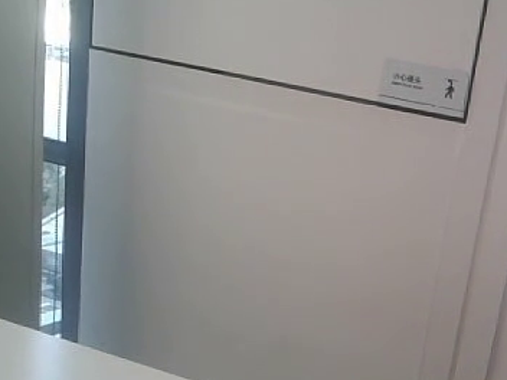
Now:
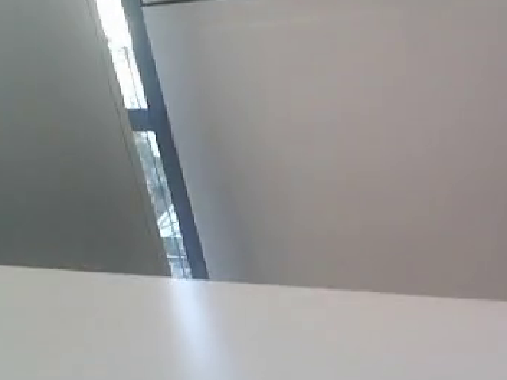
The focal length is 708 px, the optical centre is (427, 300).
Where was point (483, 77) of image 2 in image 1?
[406, 214]
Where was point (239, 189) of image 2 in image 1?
[139, 246]
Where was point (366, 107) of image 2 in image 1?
[290, 208]
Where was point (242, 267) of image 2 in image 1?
[118, 322]
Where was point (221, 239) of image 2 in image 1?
[103, 289]
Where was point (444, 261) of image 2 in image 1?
[327, 369]
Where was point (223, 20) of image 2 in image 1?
[171, 89]
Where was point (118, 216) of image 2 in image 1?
out of view
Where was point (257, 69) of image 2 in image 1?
[191, 142]
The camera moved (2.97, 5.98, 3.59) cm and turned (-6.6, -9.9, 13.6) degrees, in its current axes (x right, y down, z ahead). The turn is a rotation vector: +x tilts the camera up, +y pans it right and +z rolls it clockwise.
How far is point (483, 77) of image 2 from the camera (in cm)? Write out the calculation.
Same point in image 1: (406, 214)
Lens distortion: small
Without the rotation = (406, 214) rotated by (6.6, 9.9, -13.6) degrees = (499, 122)
Shift in y = 122 − 77 = 45 px
Pixels from centre = 122 − 300 = -178 px
Depth = (focal length × move down − pixels from centre × move ahead) / shift = (708 × 5.98 − (-178) × 3.59) / 45 = (4233.84 − (-639.02)) / 45 = 4872.86 / 45 = 108.3 cm
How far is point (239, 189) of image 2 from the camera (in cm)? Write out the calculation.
Same point in image 1: (139, 246)
Lens distortion: small
Without the rotation = (139, 246) rotated by (6.6, 9.9, -13.6) degrees = (257, 221)
Shift in y = 221 − 189 = 32 px
Pixels from centre = 221 − 300 = -79 px
Depth = (focal length × move down − pixels from centre × move ahead) / shift = (708 × 5.98 − (-79) × 3.59) / 32 = (4233.84 − (-283.61)) / 32 = 4517.45 / 32 = 141.2 cm
